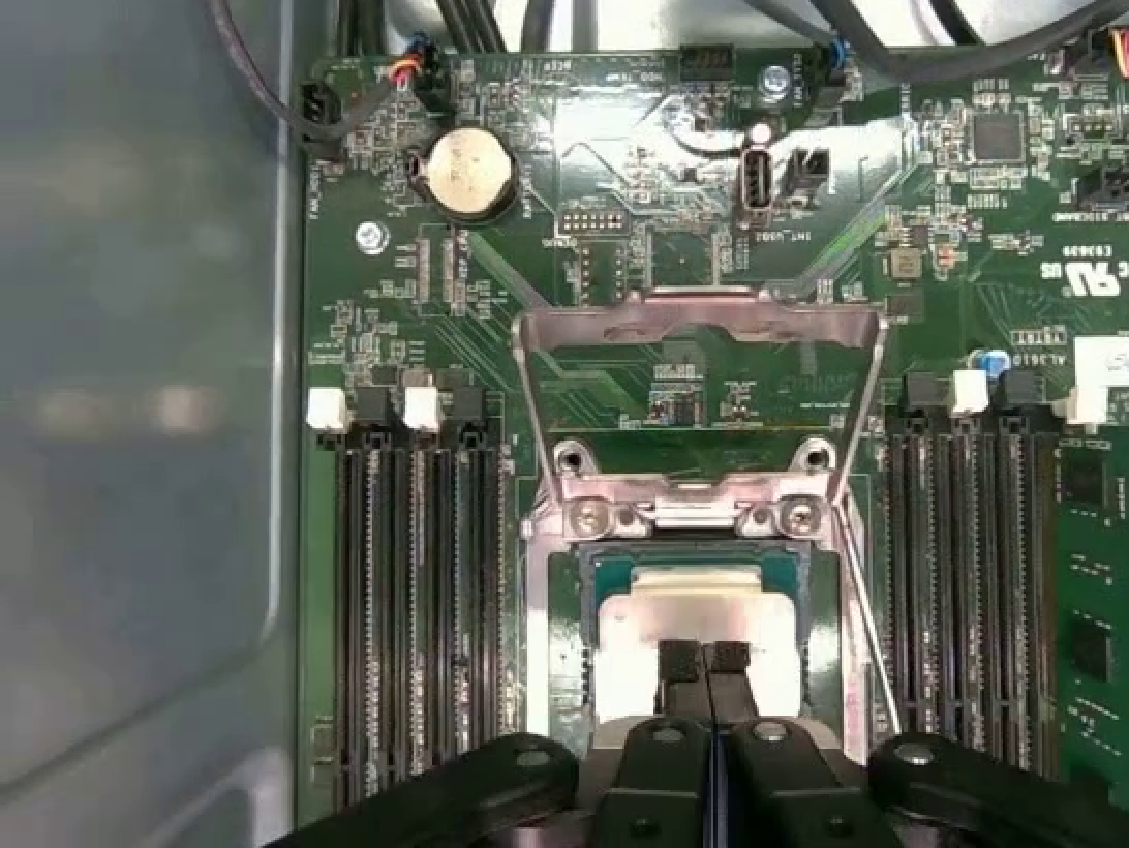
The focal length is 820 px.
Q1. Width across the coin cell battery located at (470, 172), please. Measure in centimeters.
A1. 2.2 cm

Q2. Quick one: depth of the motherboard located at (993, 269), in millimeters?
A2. 189 mm

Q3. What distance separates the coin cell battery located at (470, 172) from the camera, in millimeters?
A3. 186 mm

